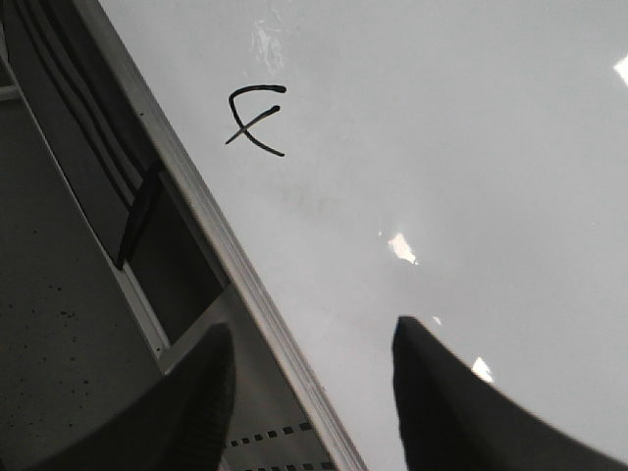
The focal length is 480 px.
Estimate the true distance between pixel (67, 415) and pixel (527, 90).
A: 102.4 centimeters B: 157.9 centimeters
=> A
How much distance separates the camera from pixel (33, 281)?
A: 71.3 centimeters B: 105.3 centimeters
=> B
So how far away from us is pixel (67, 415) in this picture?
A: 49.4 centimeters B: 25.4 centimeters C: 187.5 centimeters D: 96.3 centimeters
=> D
